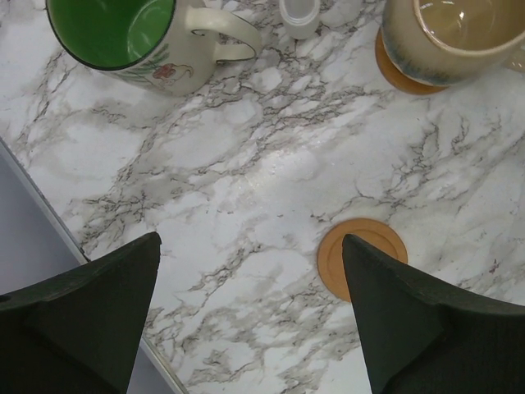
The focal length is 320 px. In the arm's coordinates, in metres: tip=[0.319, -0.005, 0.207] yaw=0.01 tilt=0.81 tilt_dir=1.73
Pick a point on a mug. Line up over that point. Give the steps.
Mug: pixel (159, 45)
Where the gripper would land: (287, 204)
Offset right in the picture ~ -0.080 m
Offset up in the picture ~ 0.123 m
Picture right, in the arm's axes = (cos(yaw), sin(yaw)) = (cos(0.01), sin(0.01)) = (1.000, 0.010)
Picture up, in the arm's axes = (-sin(yaw), cos(yaw)) = (-0.010, 1.000)
Move = offset right * picture right + offset up * picture up = -0.080 * (1.000, 0.010) + 0.123 * (-0.010, 1.000) = (-0.081, 0.122) m
Goal = tip + move = (0.319, -0.005) + (-0.081, 0.122) = (0.238, 0.117) m
Distance to move = sqrt((-0.081)**2 + 0.122**2) = 0.146 m
Lined up before moving (within 0.02 m)? 0.146 >= 0.02, so no
